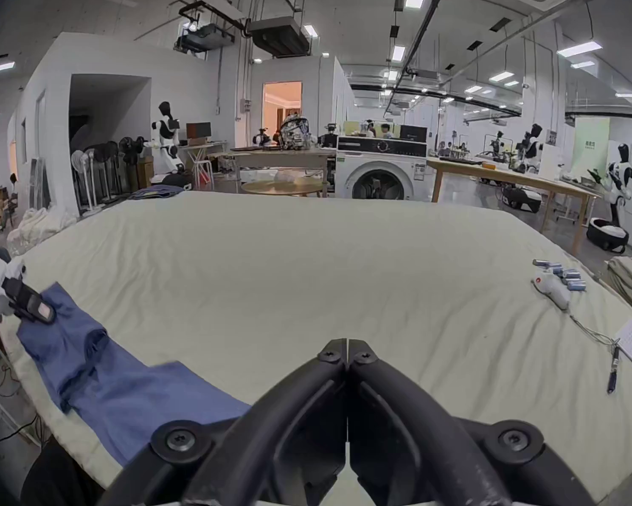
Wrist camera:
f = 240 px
> Judging by depth only, is the spot at (189, 188) nearer to the viewer than the spot at (174, 396)? True or false?
false
> Could you estimate how far the spot at (301, 248) is from the camera? Reply in plain English.
Its depth is about 23.9 inches.
> Which is nearest the camera out of the spot at (168, 389) and the spot at (164, 335)? Reply in plain English.
The spot at (168, 389), it seems.
